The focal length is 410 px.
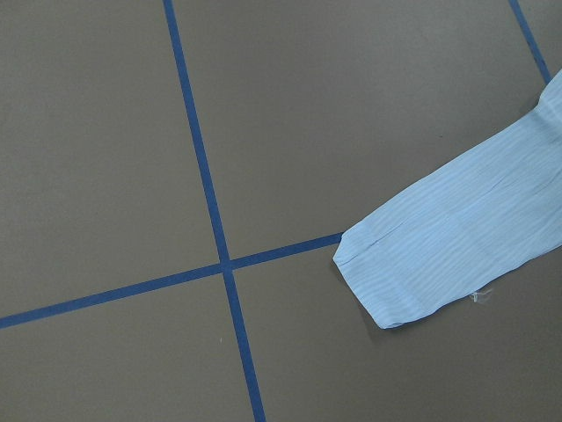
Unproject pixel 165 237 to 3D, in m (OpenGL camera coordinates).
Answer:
(-0.117, -0.027, -0.414)

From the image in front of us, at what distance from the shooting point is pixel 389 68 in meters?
0.464

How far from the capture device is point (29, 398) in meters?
0.377

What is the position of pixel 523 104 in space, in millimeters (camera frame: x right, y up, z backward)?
(271, 120, -457)

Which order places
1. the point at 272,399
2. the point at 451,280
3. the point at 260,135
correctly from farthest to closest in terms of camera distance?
1. the point at 260,135
2. the point at 451,280
3. the point at 272,399

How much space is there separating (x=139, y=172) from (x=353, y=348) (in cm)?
28.1

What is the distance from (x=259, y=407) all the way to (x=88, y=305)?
19.1 cm

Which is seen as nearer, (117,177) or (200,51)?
(117,177)

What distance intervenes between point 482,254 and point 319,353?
0.631ft

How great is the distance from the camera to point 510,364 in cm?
39.2

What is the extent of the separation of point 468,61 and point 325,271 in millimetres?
293

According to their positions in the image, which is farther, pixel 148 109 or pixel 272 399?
pixel 148 109

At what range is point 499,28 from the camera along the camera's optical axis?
0.478 m

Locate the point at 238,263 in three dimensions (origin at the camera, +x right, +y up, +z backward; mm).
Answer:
(-42, -53, -410)

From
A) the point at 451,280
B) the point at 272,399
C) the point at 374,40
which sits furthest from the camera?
the point at 374,40

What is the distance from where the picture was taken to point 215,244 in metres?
0.414

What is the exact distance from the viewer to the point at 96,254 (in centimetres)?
40.9

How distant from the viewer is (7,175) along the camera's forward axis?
0.427 meters

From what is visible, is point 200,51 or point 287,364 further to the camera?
point 200,51

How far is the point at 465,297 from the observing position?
40.7cm

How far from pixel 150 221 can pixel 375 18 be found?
13.53 inches

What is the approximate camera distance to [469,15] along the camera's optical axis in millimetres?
481

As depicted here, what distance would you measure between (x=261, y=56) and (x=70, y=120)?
0.722 ft
